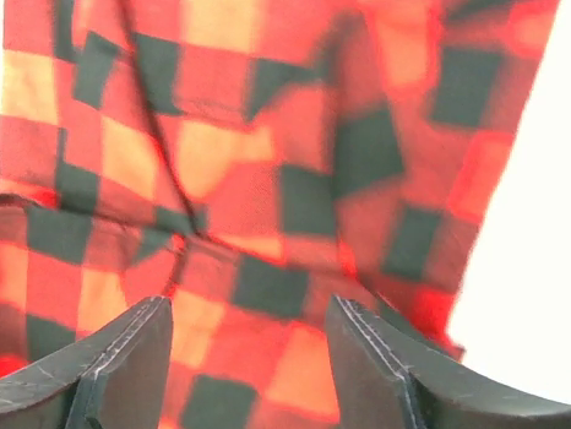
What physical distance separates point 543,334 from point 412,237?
0.08m

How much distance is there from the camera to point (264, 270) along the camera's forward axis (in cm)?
24.3

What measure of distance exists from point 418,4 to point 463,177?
0.08 m

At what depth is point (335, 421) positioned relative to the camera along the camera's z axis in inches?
9.47

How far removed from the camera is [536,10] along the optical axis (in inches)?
8.24

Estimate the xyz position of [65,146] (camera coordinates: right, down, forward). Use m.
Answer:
(-0.128, -0.040, 0.274)

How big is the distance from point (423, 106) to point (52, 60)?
0.666 ft

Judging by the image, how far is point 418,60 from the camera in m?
0.22

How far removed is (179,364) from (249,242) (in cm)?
7.7

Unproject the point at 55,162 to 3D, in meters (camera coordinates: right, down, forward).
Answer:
(-0.137, -0.031, 0.280)

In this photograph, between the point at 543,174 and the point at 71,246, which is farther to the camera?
the point at 71,246

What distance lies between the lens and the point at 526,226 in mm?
226

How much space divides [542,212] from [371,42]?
0.11 m

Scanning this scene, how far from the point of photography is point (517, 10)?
8.29 inches

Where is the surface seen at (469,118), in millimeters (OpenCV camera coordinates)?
(81, -42, 220)

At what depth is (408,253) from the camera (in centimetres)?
23.1

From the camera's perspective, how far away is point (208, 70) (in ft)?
0.81

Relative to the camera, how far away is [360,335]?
0.11 metres
